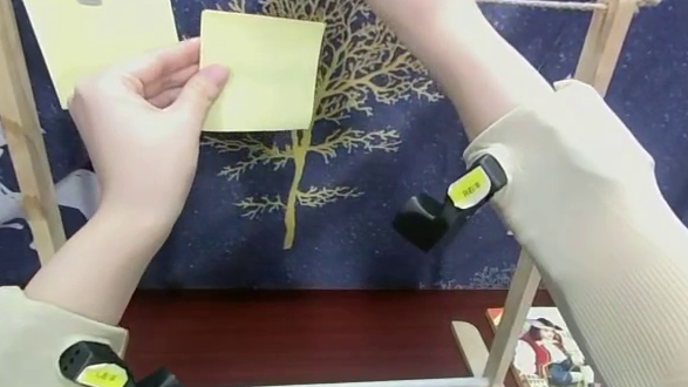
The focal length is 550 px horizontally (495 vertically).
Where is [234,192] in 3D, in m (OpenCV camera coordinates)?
(-0.126, 0.000, 0.648)

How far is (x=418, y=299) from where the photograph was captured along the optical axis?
0.744 metres

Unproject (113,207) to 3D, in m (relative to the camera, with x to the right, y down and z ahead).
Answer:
(-0.119, 0.009, 0.289)

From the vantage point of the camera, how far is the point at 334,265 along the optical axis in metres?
0.716

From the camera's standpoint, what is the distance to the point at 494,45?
0.268 metres

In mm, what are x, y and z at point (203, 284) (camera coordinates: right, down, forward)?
(-182, 133, 713)

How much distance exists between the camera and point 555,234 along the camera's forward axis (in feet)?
0.800

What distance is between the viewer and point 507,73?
255 millimetres

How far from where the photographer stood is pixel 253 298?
0.736 m

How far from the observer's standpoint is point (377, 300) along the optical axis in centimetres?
74.0

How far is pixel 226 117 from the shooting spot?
356 mm

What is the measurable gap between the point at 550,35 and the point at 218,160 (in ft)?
1.223

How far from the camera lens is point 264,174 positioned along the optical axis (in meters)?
0.641
